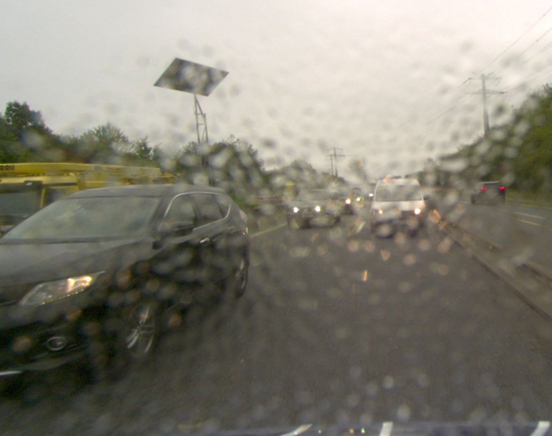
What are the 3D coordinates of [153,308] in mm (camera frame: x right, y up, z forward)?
(-1042, -824, 4779)

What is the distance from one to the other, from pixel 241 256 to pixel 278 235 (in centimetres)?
1030

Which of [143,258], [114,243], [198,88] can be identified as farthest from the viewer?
[198,88]

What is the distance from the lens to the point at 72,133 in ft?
182

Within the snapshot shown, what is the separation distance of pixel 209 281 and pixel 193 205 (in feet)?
3.45

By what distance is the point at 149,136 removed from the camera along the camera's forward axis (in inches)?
2799

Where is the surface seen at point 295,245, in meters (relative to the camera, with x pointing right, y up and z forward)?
(0.75, -0.79, 14.14)

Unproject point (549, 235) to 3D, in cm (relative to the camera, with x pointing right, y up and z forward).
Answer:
(816, -55, 1233)

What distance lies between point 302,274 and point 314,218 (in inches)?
343

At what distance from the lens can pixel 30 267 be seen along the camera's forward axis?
4609mm

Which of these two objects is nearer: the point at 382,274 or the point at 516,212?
the point at 382,274

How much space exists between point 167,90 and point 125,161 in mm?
42614

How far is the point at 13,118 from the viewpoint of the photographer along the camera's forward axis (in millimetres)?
51431

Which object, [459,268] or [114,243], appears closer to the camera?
[114,243]

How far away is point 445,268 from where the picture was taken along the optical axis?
8697 mm

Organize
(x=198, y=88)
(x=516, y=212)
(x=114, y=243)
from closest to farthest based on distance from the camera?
1. (x=114, y=243)
2. (x=198, y=88)
3. (x=516, y=212)

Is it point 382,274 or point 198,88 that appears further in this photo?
point 198,88

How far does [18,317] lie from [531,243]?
11.0 m

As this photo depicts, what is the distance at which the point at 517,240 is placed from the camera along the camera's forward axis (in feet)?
38.6

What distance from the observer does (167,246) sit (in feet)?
16.6

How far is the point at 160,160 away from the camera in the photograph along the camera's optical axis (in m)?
70.5

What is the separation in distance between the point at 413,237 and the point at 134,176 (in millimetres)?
10558

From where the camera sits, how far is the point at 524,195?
34419 mm
